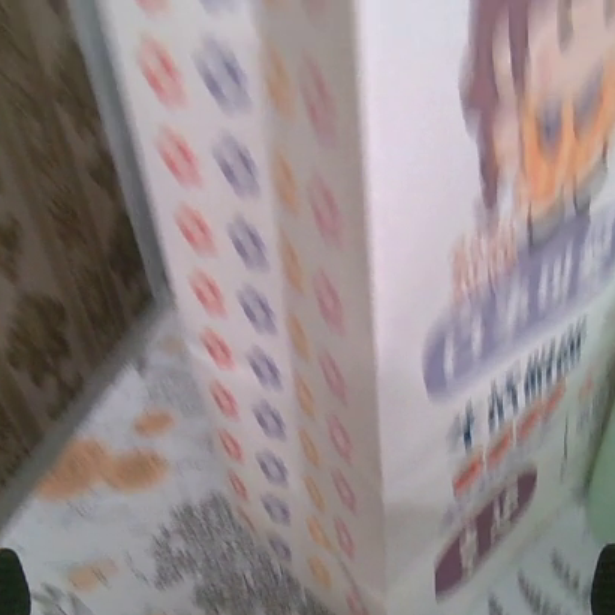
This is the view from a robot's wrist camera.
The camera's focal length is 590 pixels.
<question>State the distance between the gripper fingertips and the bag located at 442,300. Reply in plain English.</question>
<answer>My estimate: 2.9 inches.</answer>
